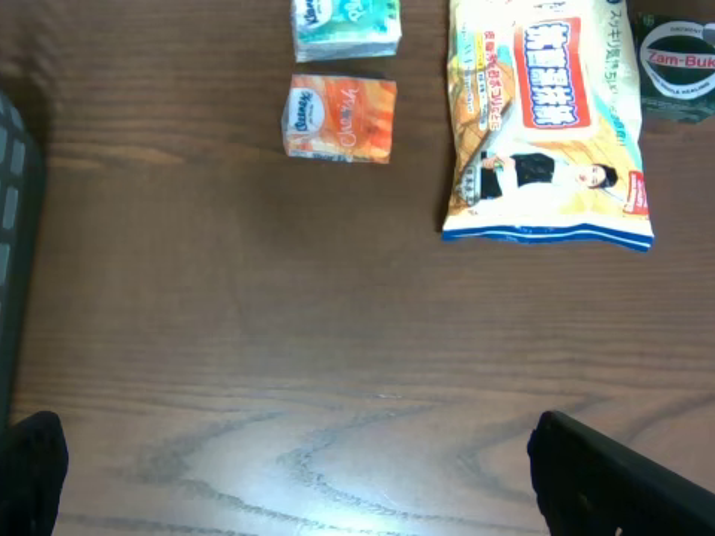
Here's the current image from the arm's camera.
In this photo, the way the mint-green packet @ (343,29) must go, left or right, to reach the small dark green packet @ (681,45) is right.
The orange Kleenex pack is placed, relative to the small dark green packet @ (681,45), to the left in this shot.
